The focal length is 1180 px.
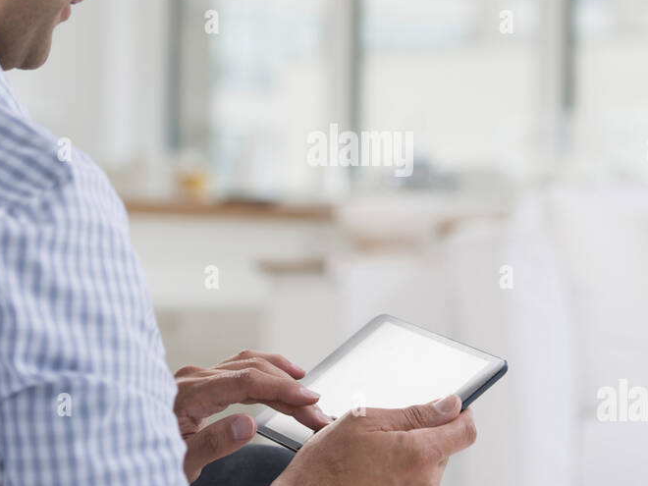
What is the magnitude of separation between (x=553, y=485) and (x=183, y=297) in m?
2.44

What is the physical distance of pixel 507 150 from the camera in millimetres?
4583

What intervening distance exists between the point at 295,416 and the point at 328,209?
3.51m

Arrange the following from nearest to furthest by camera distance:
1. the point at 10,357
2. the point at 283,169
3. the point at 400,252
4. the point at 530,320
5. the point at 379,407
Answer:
the point at 10,357
the point at 379,407
the point at 530,320
the point at 400,252
the point at 283,169

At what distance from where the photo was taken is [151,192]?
4879mm

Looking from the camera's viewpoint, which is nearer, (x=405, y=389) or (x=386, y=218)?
(x=405, y=389)

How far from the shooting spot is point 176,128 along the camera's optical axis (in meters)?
5.52

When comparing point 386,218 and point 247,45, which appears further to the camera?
point 247,45

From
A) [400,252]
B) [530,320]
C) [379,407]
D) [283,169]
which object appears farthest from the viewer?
[283,169]

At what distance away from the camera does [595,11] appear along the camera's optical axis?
4.42 m

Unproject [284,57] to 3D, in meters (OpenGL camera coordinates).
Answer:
(-0.18, 0.82, -5.18)

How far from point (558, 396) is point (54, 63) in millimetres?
3729

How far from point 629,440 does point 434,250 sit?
1110 mm

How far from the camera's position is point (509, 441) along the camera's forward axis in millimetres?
2071

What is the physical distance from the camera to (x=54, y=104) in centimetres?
527

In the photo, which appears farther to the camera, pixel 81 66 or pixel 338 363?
pixel 81 66

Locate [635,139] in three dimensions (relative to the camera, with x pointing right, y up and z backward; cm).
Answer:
(115, 38, -433)

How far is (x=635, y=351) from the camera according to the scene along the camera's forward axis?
7.17ft

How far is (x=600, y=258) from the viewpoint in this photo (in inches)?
87.7

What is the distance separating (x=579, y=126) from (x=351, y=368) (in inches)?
142

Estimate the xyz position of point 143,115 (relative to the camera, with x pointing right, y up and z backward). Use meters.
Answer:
(-0.84, 0.60, -5.53)

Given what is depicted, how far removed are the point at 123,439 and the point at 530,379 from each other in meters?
1.47

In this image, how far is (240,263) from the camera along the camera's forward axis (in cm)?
468
